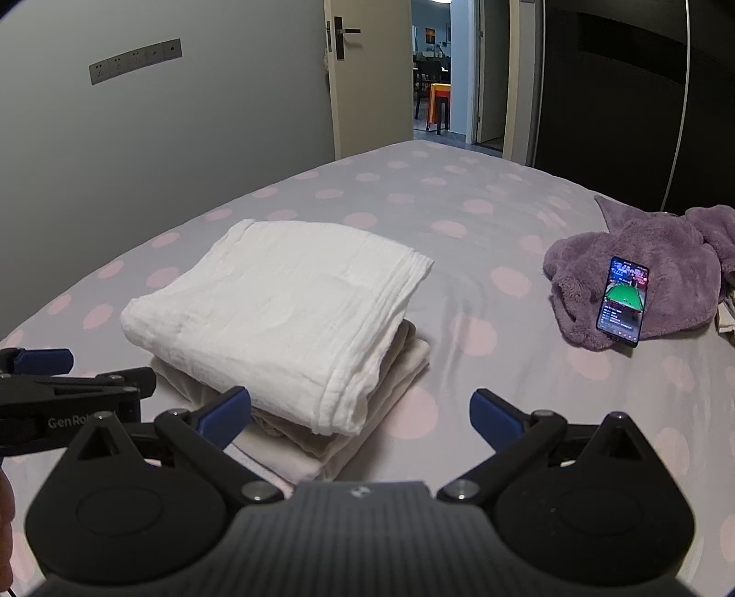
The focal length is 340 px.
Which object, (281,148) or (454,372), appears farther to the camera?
(281,148)

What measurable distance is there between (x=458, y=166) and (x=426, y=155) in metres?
0.150

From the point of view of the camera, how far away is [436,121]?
3.418 metres

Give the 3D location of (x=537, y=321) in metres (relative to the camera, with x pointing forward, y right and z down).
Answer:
(0.459, 0.257, 0.022)

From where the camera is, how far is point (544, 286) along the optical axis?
0.519 meters

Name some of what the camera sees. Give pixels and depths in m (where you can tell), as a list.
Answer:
- crumpled purple fleece garment (680, 275)
- open doorway (436, 77): 3.421 m
- lit phone (622, 301): 0.403 m

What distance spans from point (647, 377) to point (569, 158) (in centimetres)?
178.7

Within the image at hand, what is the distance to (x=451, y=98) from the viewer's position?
9.959 ft

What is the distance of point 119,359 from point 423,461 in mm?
446

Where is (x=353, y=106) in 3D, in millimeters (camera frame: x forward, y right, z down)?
(1767, -55, -1174)

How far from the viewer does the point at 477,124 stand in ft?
9.991

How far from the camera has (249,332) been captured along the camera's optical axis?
0.253 m

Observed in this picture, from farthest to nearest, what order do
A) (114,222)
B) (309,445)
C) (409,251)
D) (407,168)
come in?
(114,222), (407,168), (409,251), (309,445)

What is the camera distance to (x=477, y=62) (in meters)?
2.607

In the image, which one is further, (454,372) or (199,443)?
(454,372)

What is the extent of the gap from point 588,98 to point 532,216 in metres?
1.417

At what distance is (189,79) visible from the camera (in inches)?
45.35

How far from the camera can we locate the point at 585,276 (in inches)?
17.39
